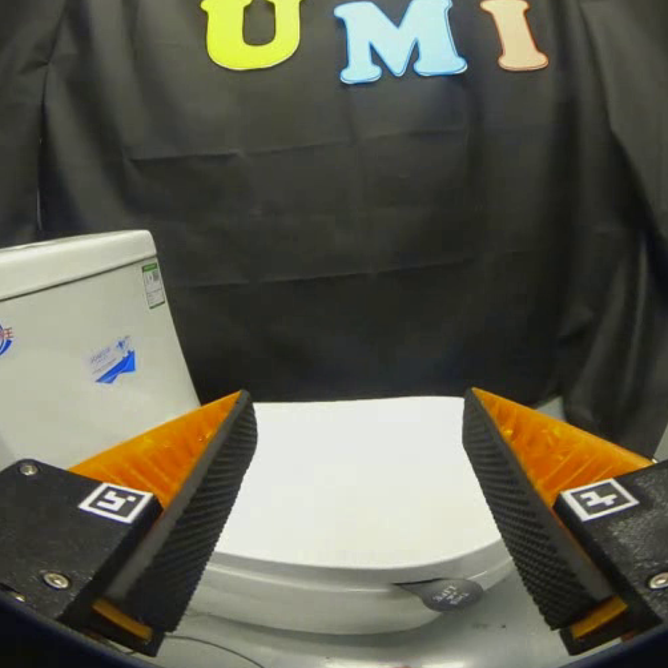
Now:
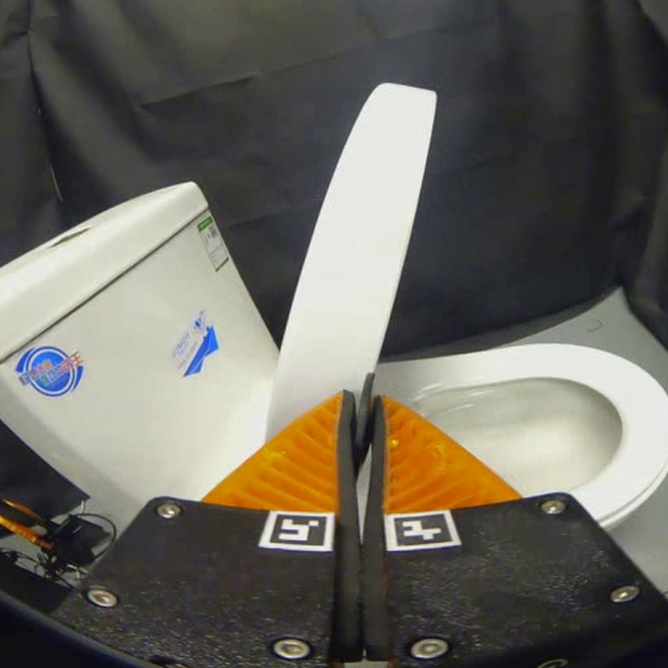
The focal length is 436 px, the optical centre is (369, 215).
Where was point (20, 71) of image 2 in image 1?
[33, 99]
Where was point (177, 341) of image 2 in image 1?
[99, 351]
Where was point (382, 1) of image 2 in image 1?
[364, 100]
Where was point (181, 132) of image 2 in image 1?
[161, 192]
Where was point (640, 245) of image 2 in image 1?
[582, 359]
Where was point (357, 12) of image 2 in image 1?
[339, 107]
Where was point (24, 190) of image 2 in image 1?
[9, 207]
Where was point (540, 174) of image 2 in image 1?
[487, 280]
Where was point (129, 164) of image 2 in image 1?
[107, 209]
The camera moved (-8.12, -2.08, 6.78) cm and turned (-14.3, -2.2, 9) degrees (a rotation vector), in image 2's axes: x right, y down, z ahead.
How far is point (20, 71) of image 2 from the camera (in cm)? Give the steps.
In image 1: (33, 99)
Lens distortion: too large to triangulate
Depth by eye ≈ 80.2 cm
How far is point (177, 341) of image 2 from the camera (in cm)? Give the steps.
In image 1: (99, 351)
Lens distortion: too large to triangulate
Depth by eye ≈ 36.6 cm
